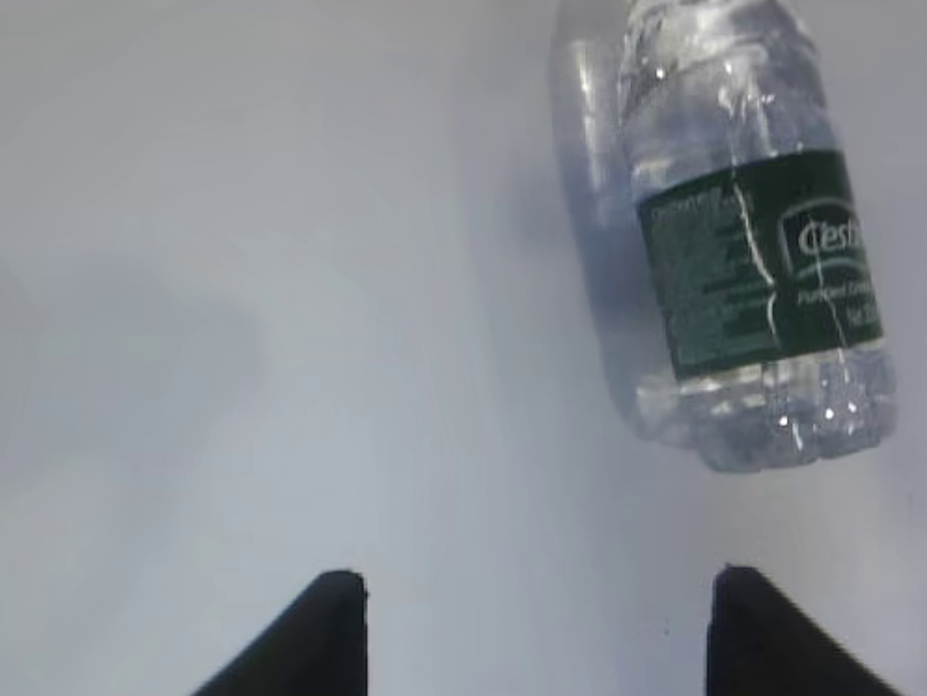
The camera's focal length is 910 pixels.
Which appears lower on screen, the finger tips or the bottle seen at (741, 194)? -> The finger tips.
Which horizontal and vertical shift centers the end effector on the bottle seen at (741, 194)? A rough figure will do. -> 5 centimetres right, 4 centimetres up.
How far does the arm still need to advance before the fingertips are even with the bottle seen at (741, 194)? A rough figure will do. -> 14 centimetres.
